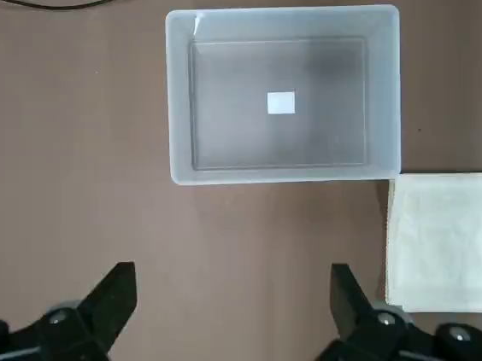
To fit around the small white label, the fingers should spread 0.045 meters.
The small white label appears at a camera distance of 0.562 meters.
